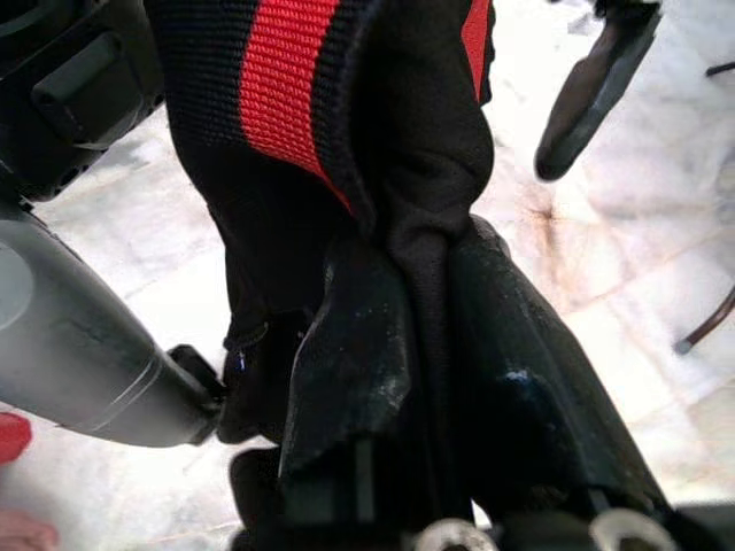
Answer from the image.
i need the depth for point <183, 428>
41.0 centimetres
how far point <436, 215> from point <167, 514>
84.7 centimetres
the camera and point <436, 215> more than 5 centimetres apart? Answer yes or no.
yes
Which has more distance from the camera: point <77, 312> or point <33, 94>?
point <77, 312>
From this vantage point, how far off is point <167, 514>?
73.6 centimetres
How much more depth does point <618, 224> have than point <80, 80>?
78.3 centimetres
